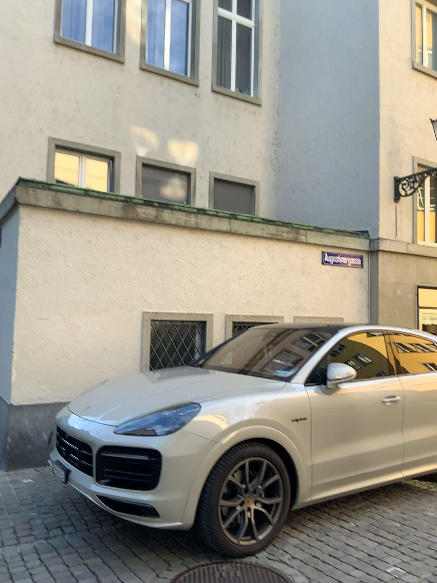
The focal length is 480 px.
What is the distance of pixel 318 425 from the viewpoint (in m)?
3.73

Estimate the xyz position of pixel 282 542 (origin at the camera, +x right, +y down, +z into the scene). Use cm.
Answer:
(47, 185, 349)

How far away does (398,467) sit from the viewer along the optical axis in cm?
418

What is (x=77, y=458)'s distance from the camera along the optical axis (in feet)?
11.4

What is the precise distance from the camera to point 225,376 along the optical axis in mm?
3980

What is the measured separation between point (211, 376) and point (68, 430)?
1.18 m

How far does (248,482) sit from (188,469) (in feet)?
1.78

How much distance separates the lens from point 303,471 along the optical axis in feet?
11.9

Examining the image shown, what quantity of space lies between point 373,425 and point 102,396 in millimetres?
2253

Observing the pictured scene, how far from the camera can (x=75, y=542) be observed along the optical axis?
11.6 feet

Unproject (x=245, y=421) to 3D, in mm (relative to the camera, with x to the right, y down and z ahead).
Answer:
(195, 940, 3346)

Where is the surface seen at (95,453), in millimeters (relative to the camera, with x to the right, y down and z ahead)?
(-821, 1130, 3258)

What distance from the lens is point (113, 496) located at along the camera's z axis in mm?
3115

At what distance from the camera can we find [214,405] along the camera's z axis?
3.41 meters

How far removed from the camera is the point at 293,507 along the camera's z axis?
11.8ft
